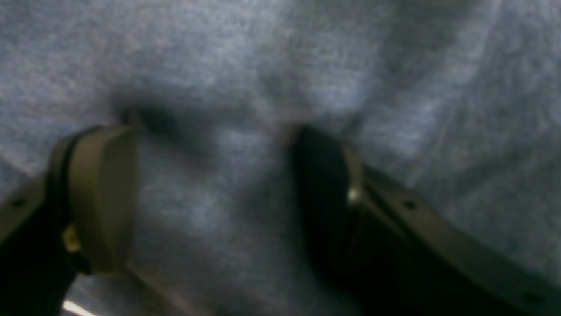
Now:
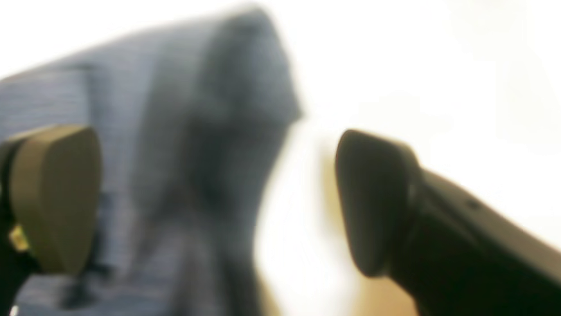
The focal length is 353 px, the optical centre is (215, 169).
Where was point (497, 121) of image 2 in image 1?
out of view
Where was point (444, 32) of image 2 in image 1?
out of view
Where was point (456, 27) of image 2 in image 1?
out of view
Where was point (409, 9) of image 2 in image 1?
out of view
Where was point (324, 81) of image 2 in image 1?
out of view
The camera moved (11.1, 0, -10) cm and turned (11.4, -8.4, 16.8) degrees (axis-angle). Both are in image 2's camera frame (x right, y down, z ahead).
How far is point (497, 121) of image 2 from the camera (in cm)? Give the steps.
In image 1: out of view, so can't triangulate
Depth by eye ≈ 14.2 cm
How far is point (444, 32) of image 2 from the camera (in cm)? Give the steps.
In image 1: out of view, so can't triangulate
Depth by eye ≈ 15.1 cm
